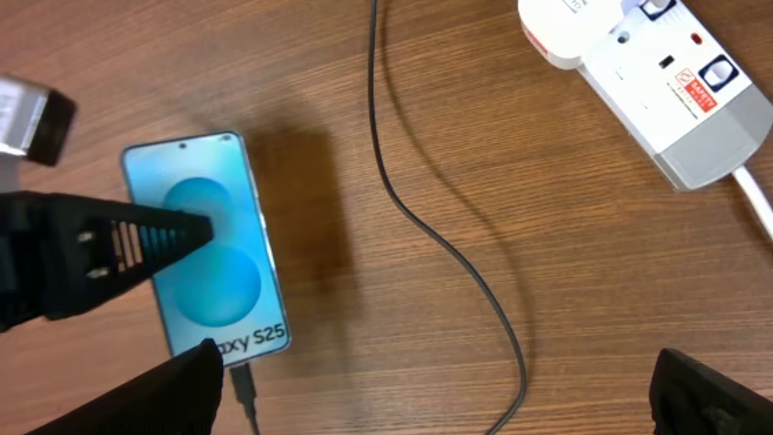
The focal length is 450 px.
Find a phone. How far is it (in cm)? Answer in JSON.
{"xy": [188, 172], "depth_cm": 27.3}
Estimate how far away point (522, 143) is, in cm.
30.5
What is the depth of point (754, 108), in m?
0.25
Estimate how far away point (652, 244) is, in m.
0.29
